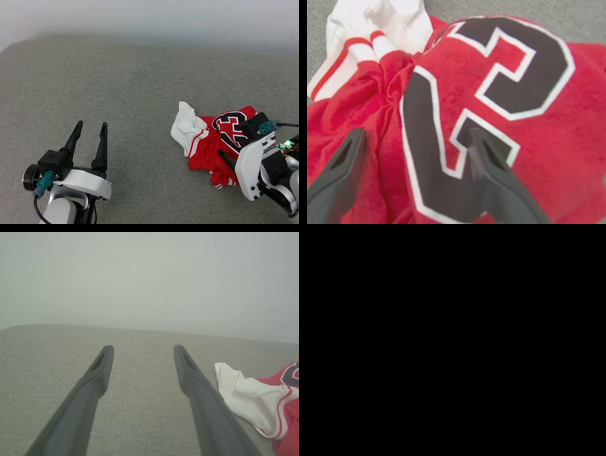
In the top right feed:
Please tell me the depth of the numeral at 498,72 as seen from the camera. (in millimetres) Return JSON.
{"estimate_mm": 109}
Please tell me the depth of point 332,212 as seen from the camera. (in millimetres) Return JSON.
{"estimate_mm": 68}
Please tell me the depth of point 573,184 as seen from the camera. (in millimetres) Return JSON.
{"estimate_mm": 106}
Please tell me the depth of point 526,203 as seen from the camera. (in millimetres) Return JSON.
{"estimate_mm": 74}
Please tell me the depth of point 590,141 as seen from the camera. (in millimetres) Return JSON.
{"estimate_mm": 113}
